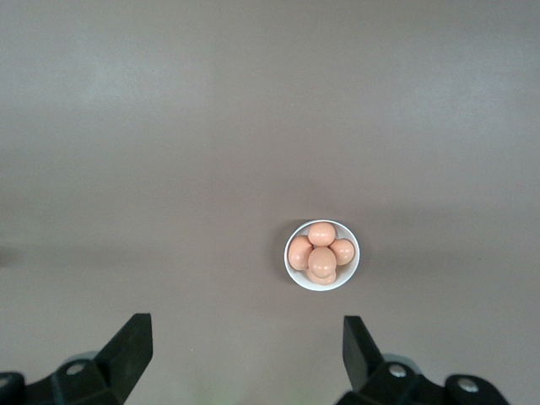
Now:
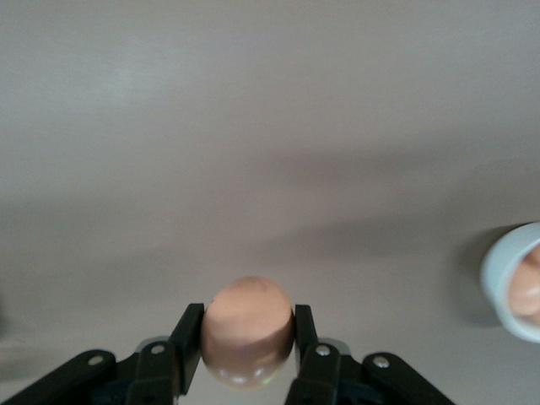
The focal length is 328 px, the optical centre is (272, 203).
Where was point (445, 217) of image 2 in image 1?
[268, 207]
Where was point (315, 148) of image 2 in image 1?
[195, 151]
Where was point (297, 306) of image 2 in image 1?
on the gripper
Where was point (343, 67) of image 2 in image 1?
[215, 109]
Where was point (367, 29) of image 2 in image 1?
[230, 91]
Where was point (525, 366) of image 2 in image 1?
[314, 316]
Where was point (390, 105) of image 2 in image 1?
[239, 135]
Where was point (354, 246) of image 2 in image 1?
[212, 215]
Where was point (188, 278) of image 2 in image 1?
[109, 215]
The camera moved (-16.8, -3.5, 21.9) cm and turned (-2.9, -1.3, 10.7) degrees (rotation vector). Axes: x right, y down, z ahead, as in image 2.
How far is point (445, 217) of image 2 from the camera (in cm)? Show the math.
Same point in image 1: (268, 207)
Lens distortion: small
With the camera's turn undone = (268, 207) rotated by (2.9, 1.3, -10.7) degrees = (275, 190)
Parallax in x = 275 - 445 = -170 px
Pixels from centre = 275 - 272 = 3 px
Depth = (focal length * move right - pixels from centre * move ahead) / parallax = (328 * (-16.8) - 3 * 21.9) / (-170) = (-5510.4 - 65.7) / (-170) = -5576.1 / (-170) = 32.8 cm
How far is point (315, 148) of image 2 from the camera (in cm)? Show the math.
Same point in image 1: (195, 151)
Lens distortion: small
With the camera's turn undone = (195, 151) rotated by (2.9, 1.3, -10.7) degrees = (192, 149)
Parallax in x = 192 - 315 = -123 px
Pixels from centre = 192 - 272 = -80 px
Depth = (focal length * move right - pixels from centre * move ahead) / parallax = (328 * (-16.8) - (-80) * 21.9) / (-123) = (-5510.4 - (-1752)) / (-123) = -3758.4 / (-123) = 30.6 cm
